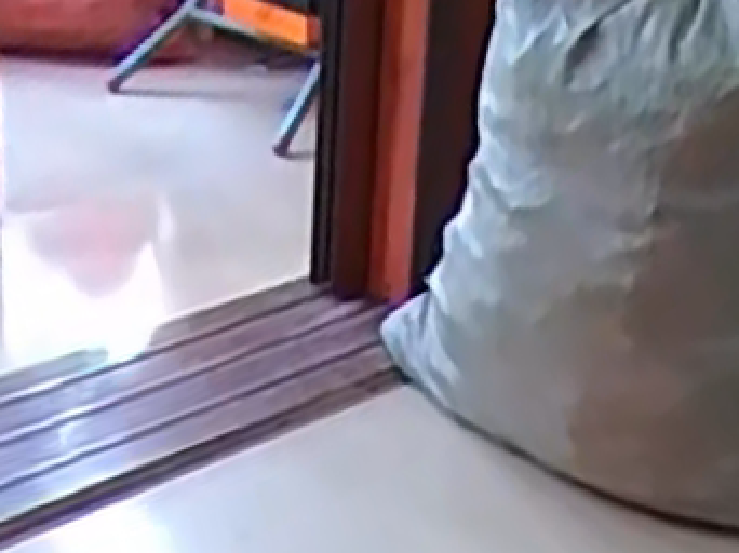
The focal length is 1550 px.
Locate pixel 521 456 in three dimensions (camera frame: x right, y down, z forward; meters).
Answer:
(0.169, 0.200, 1.713)

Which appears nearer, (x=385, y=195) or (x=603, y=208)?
(x=603, y=208)

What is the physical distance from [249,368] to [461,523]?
14.02 inches

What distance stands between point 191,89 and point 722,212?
166.5cm

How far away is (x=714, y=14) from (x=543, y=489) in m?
0.548

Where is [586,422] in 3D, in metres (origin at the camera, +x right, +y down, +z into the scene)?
(0.219, 0.147, 1.565)

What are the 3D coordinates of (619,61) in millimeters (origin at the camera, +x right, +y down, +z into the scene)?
(232, -199, 1445)

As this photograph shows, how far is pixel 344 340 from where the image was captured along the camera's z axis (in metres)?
1.952

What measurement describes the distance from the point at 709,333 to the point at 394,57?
1.965ft

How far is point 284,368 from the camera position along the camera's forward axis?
188.1cm

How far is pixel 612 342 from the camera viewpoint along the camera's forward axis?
151.1 cm

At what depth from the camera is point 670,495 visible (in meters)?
1.621

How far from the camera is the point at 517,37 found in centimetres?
150.6

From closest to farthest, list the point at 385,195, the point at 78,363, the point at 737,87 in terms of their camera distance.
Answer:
the point at 737,87
the point at 78,363
the point at 385,195

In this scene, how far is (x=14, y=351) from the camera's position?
2453mm

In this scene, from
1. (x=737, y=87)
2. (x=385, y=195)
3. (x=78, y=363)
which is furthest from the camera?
(x=385, y=195)

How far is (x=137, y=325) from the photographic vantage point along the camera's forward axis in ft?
8.320

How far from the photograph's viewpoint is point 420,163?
201.9 centimetres

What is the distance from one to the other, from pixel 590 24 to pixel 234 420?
617mm

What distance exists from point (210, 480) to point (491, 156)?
1.503ft

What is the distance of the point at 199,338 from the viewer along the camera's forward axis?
1.988 metres
